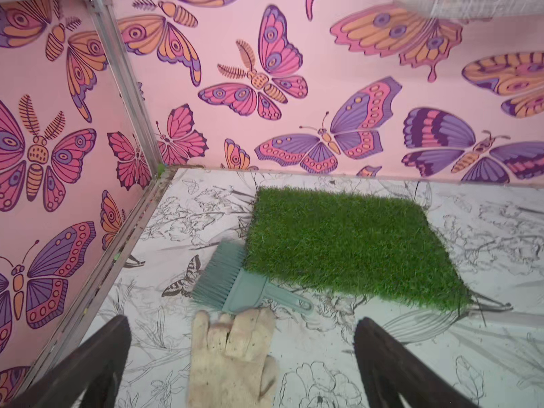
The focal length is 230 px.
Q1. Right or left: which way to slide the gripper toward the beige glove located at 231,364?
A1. Left.

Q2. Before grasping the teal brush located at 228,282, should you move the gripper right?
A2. No.

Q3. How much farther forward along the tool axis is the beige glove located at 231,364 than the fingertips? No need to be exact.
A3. Around 12 centimetres.

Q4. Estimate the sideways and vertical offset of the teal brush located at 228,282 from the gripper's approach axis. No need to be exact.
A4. 3 centimetres left, 21 centimetres down.

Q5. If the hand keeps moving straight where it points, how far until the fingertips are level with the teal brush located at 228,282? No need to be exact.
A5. Around 23 centimetres.

